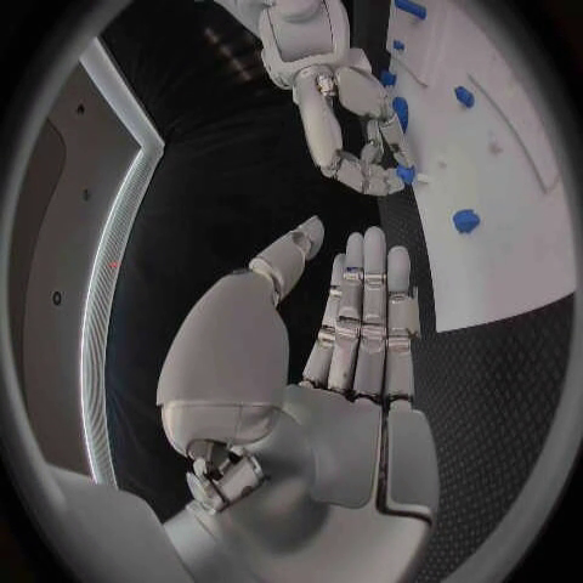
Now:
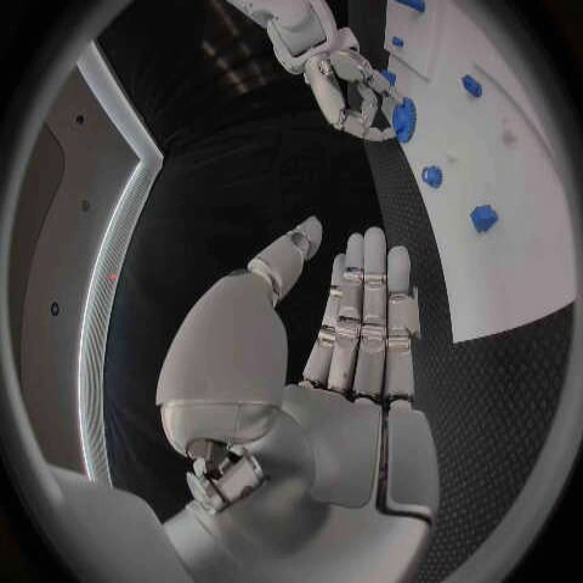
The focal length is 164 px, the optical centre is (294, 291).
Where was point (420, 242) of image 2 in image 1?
[412, 239]
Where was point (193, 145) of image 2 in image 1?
[194, 132]
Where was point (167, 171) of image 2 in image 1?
[167, 159]
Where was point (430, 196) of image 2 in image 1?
[421, 197]
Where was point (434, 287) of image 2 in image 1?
[422, 282]
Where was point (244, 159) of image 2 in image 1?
[246, 148]
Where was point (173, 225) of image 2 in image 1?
[174, 213]
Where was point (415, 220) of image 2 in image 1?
[408, 218]
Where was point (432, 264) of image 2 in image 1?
[421, 261]
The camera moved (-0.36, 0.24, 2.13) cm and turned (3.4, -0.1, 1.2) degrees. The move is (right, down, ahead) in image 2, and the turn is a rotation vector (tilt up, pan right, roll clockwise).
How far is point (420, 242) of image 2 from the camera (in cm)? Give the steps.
In image 1: (412, 239)
Lens distortion: too large to triangulate
Depth: about 20.4 cm
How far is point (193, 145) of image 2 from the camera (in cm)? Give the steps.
In image 1: (194, 132)
Lens distortion: too large to triangulate
Depth: about 125.3 cm
